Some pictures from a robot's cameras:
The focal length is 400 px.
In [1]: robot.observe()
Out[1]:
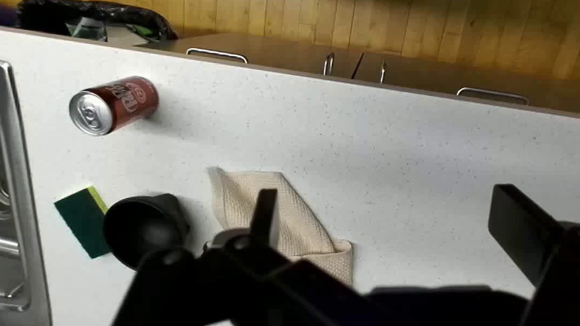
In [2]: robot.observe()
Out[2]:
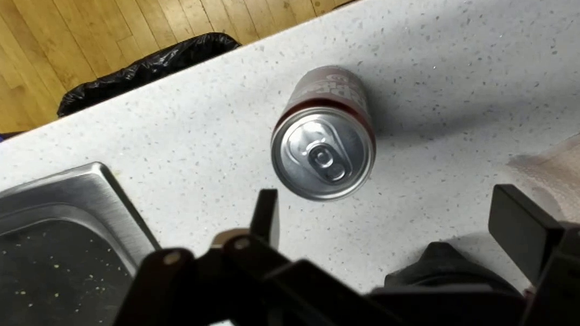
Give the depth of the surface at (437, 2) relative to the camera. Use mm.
Around 260 mm.
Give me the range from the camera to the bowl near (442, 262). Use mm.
Around 313 mm.
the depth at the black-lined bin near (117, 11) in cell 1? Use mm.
Around 934 mm.
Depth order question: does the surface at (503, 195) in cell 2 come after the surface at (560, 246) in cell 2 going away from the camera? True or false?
True.
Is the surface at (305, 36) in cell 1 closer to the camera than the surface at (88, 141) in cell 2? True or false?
False.
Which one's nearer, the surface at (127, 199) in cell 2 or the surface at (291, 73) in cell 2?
The surface at (291, 73) in cell 2.
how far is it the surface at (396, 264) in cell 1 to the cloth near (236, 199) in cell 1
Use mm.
Around 250 mm.
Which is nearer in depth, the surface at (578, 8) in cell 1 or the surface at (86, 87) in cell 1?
The surface at (86, 87) in cell 1.
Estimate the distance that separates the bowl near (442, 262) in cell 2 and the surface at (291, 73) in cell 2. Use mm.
Around 190 mm.
